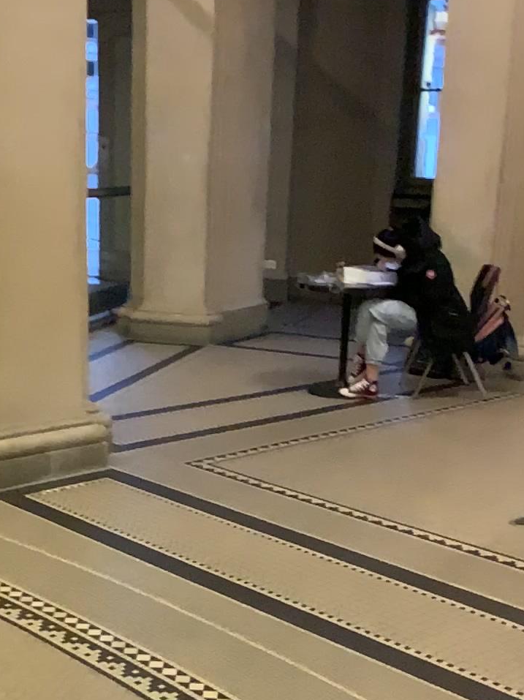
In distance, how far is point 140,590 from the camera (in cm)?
401

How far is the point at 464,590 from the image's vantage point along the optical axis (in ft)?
13.5

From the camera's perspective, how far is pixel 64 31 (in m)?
5.09

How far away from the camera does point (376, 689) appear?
131 inches

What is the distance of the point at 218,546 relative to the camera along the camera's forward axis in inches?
177
